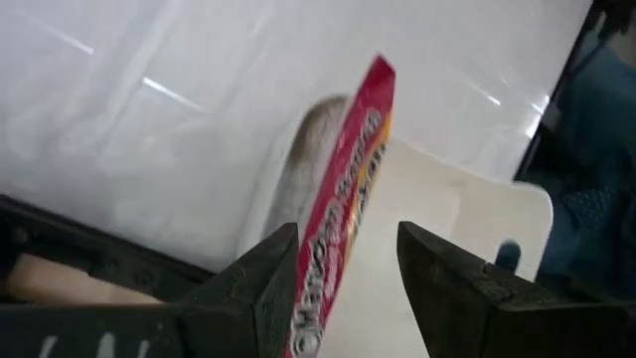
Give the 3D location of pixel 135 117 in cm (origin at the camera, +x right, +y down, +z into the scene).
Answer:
(-11.9, -4.1, 20.6)

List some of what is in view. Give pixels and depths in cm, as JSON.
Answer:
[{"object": "red noodle packet", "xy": [342, 208], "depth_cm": 13.8}]

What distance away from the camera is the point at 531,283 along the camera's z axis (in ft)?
0.207

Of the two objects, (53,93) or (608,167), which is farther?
(608,167)

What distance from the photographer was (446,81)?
11.43 inches

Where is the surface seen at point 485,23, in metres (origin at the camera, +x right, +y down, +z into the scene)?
(0.154, -0.148, 0.298)

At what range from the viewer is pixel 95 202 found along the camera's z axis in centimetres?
20.4

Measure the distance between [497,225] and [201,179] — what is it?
0.736 ft

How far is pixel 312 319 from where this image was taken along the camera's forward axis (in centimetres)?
13.7

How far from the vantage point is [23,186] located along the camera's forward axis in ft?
0.621

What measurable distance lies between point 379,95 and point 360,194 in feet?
0.145

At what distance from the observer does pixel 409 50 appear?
0.273 meters

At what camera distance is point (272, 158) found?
0.242 meters

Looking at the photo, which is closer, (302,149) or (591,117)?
(302,149)

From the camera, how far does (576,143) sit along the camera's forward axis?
60.9 cm

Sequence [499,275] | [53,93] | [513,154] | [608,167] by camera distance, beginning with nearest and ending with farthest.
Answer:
[499,275]
[53,93]
[513,154]
[608,167]

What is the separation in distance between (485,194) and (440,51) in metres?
0.131

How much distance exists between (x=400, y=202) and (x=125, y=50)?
23.5cm
